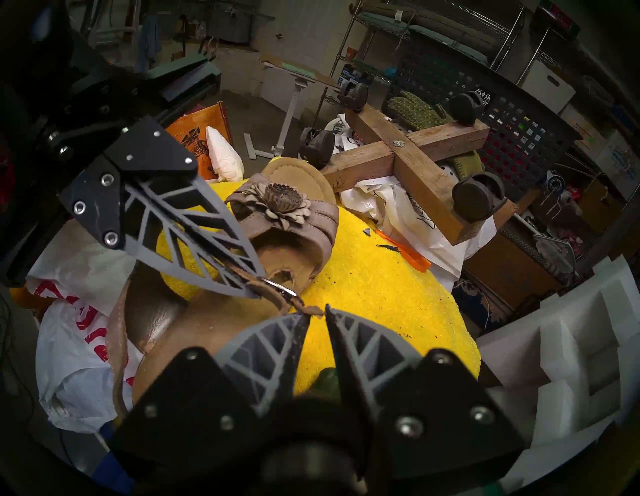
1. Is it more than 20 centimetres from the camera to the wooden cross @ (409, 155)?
yep
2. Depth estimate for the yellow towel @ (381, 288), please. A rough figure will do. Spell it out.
twenty-six centimetres
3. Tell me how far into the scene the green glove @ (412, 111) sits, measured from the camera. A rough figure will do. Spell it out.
forty-three centimetres
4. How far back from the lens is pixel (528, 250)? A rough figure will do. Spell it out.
one hundred thirty-three centimetres
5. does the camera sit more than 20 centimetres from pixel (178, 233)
nope
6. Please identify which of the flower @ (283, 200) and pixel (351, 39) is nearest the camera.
the flower @ (283, 200)
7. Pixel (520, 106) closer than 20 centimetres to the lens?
nope
